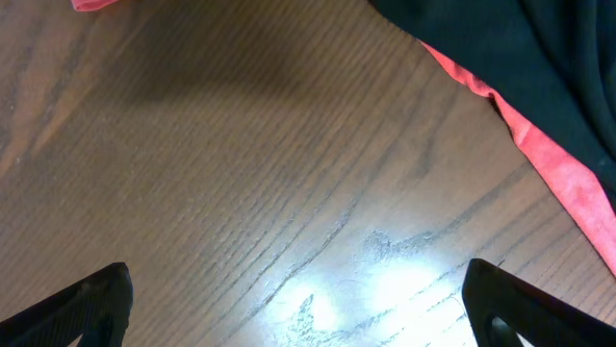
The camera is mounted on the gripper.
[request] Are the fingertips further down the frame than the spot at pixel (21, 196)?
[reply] Yes.
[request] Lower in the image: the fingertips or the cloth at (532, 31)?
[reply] In the image, the fingertips appear lower than the cloth at (532, 31).
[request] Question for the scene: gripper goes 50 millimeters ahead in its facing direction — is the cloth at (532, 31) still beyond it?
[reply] yes
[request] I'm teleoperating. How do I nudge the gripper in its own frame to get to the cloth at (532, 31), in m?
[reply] Go 0.128 meters to the right, 0.062 meters up and 0.123 meters forward.
